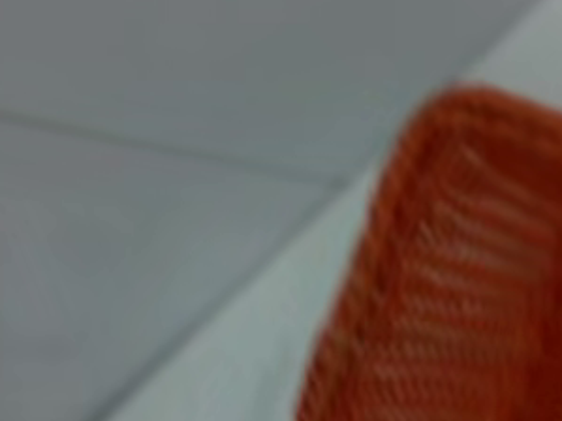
Question: How much greater is the camera distance to point 72,412 than to point 207,230 in cm? No need to be exact. Return JSON.
Answer: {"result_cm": 17}

Question: If I'm looking through this camera, how far away is point 358,14 in cm? No need to be exact. Return JSON.
Answer: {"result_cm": 48}

Question: Camera-to-point 224,245 range in cm? No need to be exact. Return JSON.
Answer: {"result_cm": 62}

Question: From the viewpoint of this shot, is point 252,117 under 30 cm away? Return JSON.
Answer: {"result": false}

Question: farther from camera: point 222,316 or point 264,49? Return JSON.
Answer: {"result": "point 222,316"}

Question: dist point 224,245 to point 358,14 in cm? No need to be exact. Return JSON.
Answer: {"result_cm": 18}

